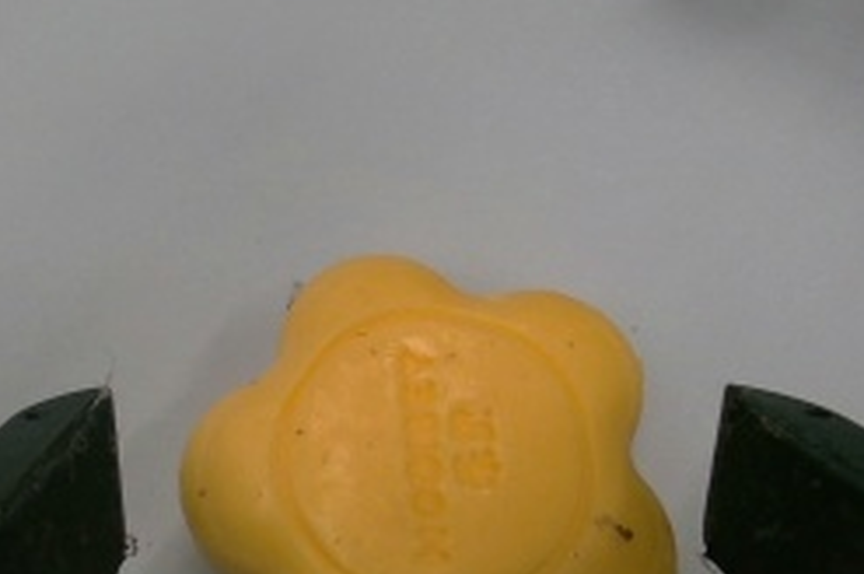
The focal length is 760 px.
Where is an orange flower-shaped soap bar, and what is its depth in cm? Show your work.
Pixel: (421, 502)
Endpoints: (221, 569), (637, 393)
Span in the image = √((637 - 221)² + (569 - 393)²) = 452 px
Physical span ≈ 5.9 cm
Distance from the camera = focal length · physical span / span in the image = 760 · 5.9 / 452 = 9.9 cm
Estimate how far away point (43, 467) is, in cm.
7.7
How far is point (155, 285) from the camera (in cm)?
14.5
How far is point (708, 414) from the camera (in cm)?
13.4
